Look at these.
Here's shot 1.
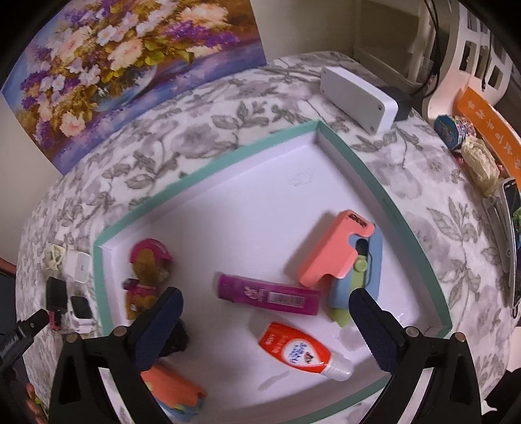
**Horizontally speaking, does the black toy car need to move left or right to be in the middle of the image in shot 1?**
right

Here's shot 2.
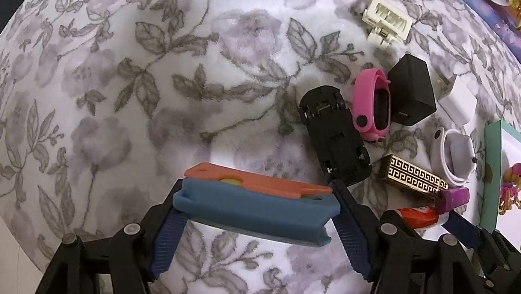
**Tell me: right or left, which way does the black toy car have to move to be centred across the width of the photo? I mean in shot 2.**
left

